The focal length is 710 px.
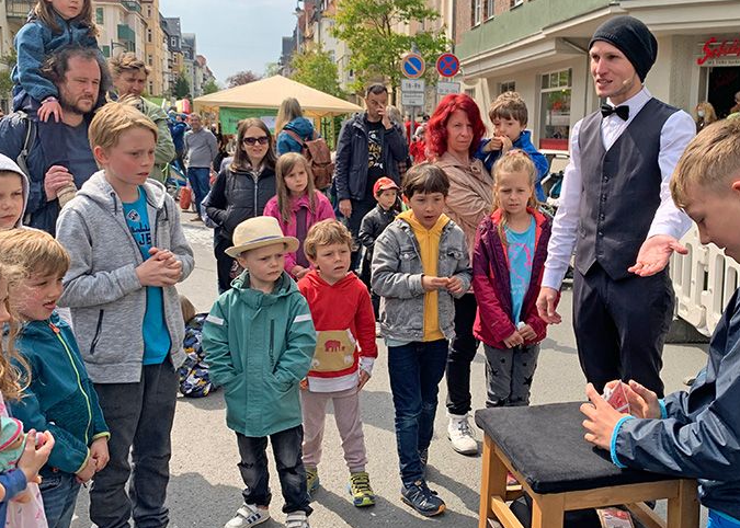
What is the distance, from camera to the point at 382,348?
6380 mm

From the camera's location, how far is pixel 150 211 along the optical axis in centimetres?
314

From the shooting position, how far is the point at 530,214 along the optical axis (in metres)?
3.99

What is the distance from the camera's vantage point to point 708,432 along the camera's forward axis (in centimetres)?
179

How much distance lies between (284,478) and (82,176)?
76.8 inches

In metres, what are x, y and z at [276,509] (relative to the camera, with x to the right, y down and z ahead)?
(-0.47, 1.24, 3.60)

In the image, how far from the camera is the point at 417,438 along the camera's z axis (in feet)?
11.9

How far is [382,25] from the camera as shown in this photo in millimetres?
27831

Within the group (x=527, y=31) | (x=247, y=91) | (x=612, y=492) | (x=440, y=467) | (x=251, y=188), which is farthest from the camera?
(x=527, y=31)

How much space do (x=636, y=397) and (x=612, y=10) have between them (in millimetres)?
13844

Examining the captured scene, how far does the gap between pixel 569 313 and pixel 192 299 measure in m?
4.11

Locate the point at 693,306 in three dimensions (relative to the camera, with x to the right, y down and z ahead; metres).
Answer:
(2.83, 0.37, 6.16)

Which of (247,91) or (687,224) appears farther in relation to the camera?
(247,91)

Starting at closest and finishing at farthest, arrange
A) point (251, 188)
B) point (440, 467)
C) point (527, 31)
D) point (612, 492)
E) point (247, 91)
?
point (612, 492) < point (440, 467) < point (251, 188) < point (247, 91) < point (527, 31)

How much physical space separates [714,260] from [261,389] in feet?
13.7

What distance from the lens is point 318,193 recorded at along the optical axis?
5.31 metres

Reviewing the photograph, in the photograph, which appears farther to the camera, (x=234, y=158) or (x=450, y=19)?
(x=450, y=19)

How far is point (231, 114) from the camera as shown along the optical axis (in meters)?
16.7

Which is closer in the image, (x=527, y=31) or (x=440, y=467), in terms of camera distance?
(x=440, y=467)

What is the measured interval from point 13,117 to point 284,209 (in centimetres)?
187

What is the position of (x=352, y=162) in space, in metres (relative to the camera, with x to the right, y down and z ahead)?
(-0.17, -0.99, 6.97)

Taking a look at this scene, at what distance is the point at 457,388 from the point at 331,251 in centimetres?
128

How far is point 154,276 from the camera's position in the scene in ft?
9.58
